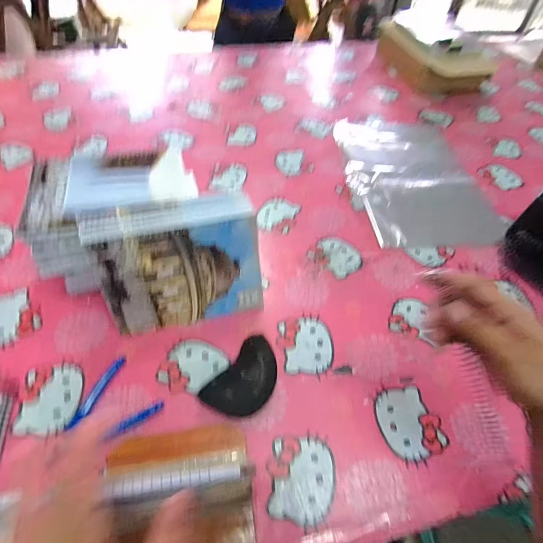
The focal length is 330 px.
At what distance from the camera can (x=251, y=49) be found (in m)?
1.044

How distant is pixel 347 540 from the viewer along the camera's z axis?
327mm

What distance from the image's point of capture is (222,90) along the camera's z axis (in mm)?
859

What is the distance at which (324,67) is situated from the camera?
97.7 centimetres

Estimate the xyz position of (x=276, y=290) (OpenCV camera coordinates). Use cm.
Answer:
(0.8, 2.9, 49.6)

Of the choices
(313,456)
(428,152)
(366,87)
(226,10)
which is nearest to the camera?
(313,456)

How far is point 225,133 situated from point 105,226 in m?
0.456

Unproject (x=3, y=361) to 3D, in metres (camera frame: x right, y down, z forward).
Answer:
(-0.337, 0.113, 0.415)

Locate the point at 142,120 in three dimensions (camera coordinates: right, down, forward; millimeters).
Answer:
(-304, -356, 775)

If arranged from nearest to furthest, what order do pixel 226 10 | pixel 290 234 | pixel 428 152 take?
pixel 290 234 < pixel 428 152 < pixel 226 10

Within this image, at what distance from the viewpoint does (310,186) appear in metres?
0.646

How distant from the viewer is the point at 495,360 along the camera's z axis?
0.266m

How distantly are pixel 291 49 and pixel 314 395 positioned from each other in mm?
1097

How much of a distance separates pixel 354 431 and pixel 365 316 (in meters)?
0.158

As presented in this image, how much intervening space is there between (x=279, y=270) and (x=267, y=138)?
0.361m

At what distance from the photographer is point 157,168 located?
473 mm

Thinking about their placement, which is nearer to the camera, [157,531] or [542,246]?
[157,531]

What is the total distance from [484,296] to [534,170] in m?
0.663

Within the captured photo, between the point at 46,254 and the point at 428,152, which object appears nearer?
the point at 46,254

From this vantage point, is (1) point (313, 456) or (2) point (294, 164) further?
(2) point (294, 164)

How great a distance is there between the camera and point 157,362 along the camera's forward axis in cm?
42.4

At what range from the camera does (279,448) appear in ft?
1.224

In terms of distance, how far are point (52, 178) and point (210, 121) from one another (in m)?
0.424
